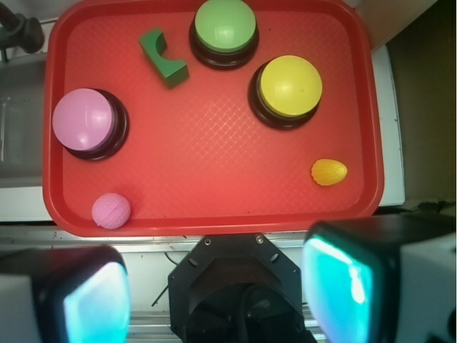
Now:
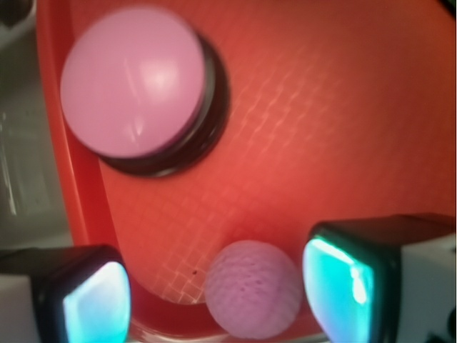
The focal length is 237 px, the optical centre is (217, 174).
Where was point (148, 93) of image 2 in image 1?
[90, 125]
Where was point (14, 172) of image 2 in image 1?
[9, 137]
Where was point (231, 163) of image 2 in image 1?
[126, 162]
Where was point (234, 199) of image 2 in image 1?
[123, 178]
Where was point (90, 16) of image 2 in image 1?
[76, 65]
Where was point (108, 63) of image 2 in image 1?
[77, 108]
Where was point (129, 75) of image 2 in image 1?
[84, 116]
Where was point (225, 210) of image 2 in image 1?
[117, 183]
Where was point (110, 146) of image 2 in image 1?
[69, 141]
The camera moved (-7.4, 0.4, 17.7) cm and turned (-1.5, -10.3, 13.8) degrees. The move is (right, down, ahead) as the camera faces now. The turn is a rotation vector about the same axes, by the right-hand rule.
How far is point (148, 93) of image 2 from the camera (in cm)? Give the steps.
In image 1: (90, 125)
Lens distortion: small
Without the rotation = (90, 125) rotated by (1.5, 10.3, -13.8) degrees = (132, 147)
Disparity in y = 147 - 93 = 54 px
Pixels from centre = 147 - 174 = -27 px
Depth = (focal length × move down - pixels from centre × move ahead) / disparity = (237 × 0.4 - (-27) × 17.7) / 54 = (94.8 - (-477.9)) / 54 = 572.7 / 54 = 10.6 cm
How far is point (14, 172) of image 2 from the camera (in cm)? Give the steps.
In image 1: (9, 137)
Lens distortion: too large to triangulate
Estimated depth ≈ 18.3 cm
